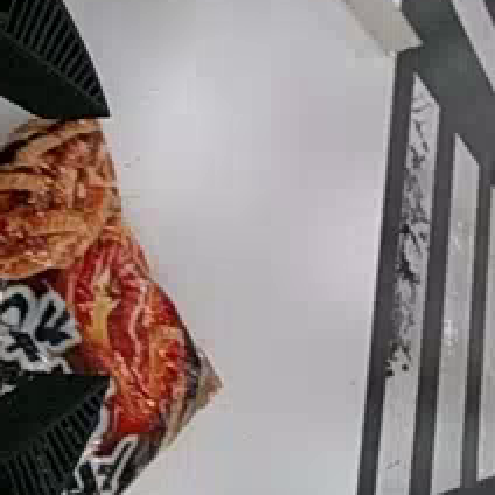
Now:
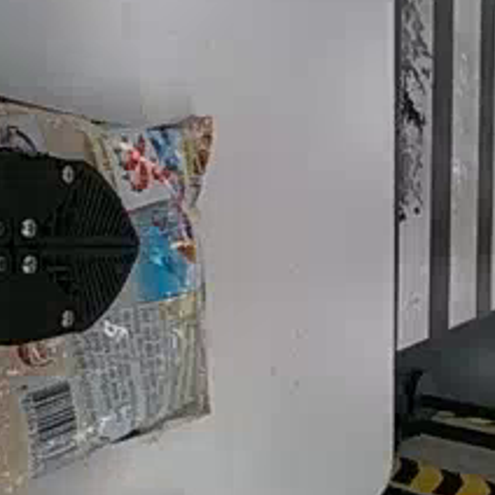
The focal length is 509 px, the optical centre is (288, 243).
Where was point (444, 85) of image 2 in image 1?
[440, 251]
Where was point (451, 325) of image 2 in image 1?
[433, 493]
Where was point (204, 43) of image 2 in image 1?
[217, 262]
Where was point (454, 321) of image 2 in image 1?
[436, 488]
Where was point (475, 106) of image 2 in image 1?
[468, 271]
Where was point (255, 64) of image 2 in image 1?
[256, 276]
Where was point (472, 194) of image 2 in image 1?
[462, 356]
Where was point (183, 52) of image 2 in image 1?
[199, 270]
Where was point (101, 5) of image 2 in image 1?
[144, 240]
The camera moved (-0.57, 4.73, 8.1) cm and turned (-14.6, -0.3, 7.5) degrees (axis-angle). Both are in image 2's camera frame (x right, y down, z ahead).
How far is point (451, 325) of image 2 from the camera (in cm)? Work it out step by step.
Same point in image 1: (433, 493)
Lens distortion: small
Without the rotation = (433, 493) rotated by (14.6, 0.3, -7.5) degrees = (445, 329)
Parallax in x = 445 - 451 = -6 px, too small to triangulate
Depth ~ 302.7 cm
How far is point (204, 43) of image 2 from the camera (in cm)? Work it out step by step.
Same point in image 1: (217, 262)
Lens distortion: small
Without the rotation = (217, 262) rotated by (14.6, 0.3, -7.5) degrees = (213, 140)
Parallax in y = 140 - 43 = 97 px
Pixels from centre = 140 - 243 = -103 px
Depth = (focal length * move down - pixels from centre * move ahead) / parallax = (509 * 4.73 - (-103) * 8.1) / 97 = (2407.57 - (-834.3)) / 97 = 3241.87 / 97 = 33.4 cm
